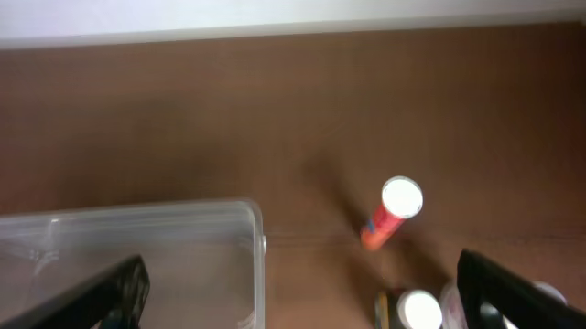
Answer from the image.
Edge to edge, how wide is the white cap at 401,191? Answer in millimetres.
34 millimetres.
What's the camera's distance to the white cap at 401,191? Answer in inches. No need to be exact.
10 inches.
